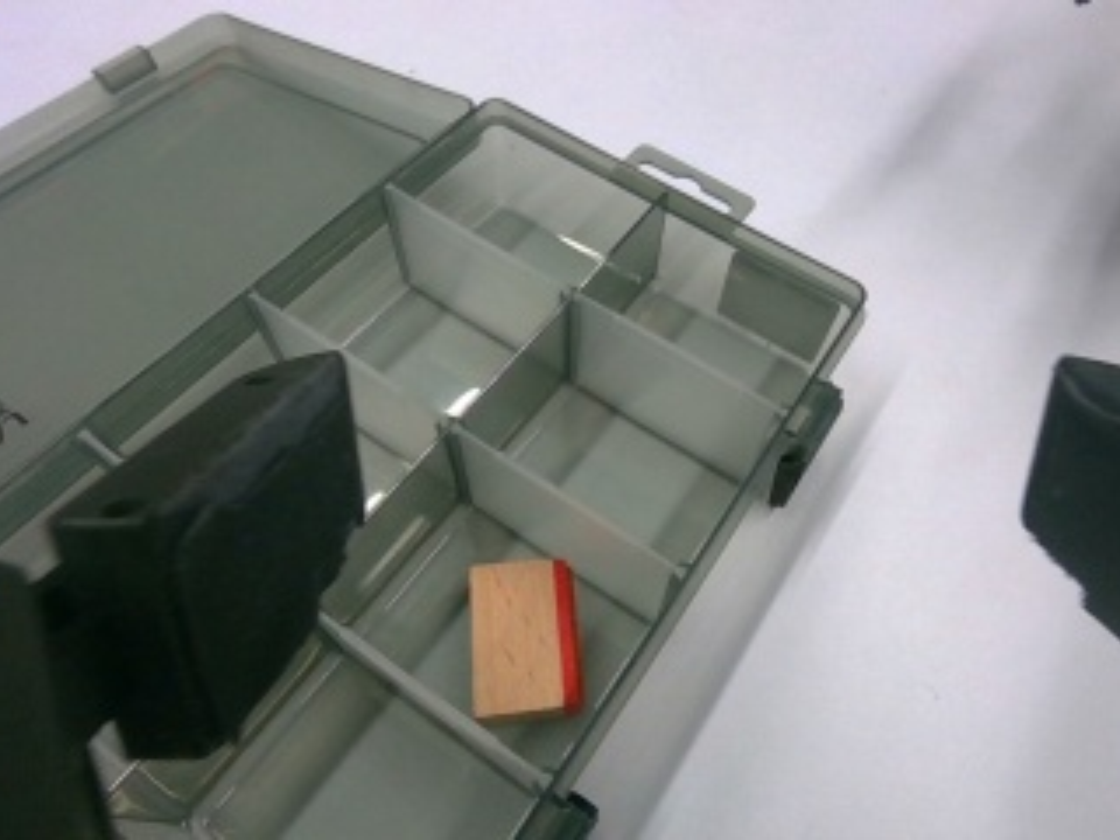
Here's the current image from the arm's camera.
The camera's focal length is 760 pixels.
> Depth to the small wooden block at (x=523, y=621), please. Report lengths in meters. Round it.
0.18 meters
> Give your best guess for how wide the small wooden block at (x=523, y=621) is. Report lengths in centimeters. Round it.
2 centimeters
